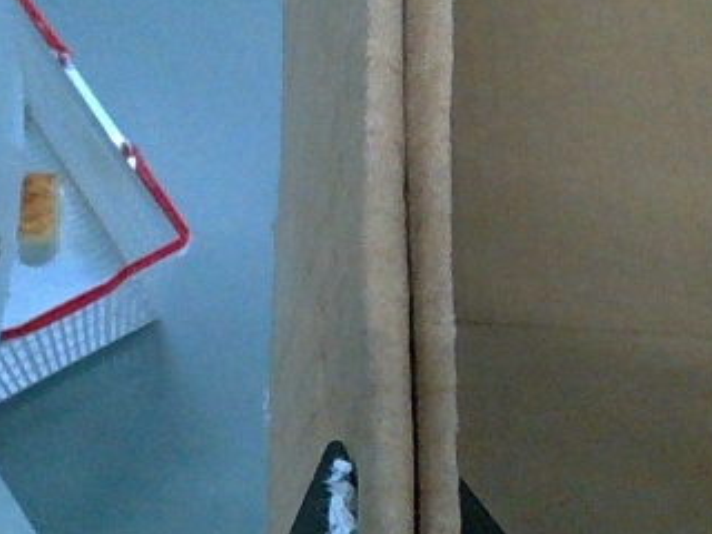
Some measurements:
What's the straight distance from the spot at pixel (x=374, y=58) over to the spot at pixel (x=499, y=90)?
(A) 240 mm
(B) 133 mm
(C) 775 mm
(D) 431 mm
A
Measure how far the spot at pixel (x=548, y=466) and the spot at pixel (x=619, y=314) are from each other.
(A) 87 mm
(B) 140 mm
(C) 55 mm
(D) 34 mm
C
Is it more than 100 mm from the camera to the spot at pixel (x=619, y=314)?
(A) Yes
(B) No
A
What's the depth to the spot at pixel (x=499, y=90)?
(A) 312 mm
(B) 205 mm
(C) 134 mm
A
What distance is the spot at pixel (x=374, y=58) from the camera at?
(A) 42 mm
(B) 81 mm
(C) 159 mm
B
How far does the spot at pixel (x=586, y=359) lie from the point of view of this shot?
(A) 278 mm
(B) 585 mm
A
Distance of the spot at pixel (x=548, y=466) from the lens?
(A) 546 mm
(B) 263 mm
B
How far is it from the spot at pixel (x=586, y=359) over to the spot at pixel (x=495, y=446)?
(A) 41 mm
(B) 138 mm
(C) 254 mm
(D) 75 mm
A
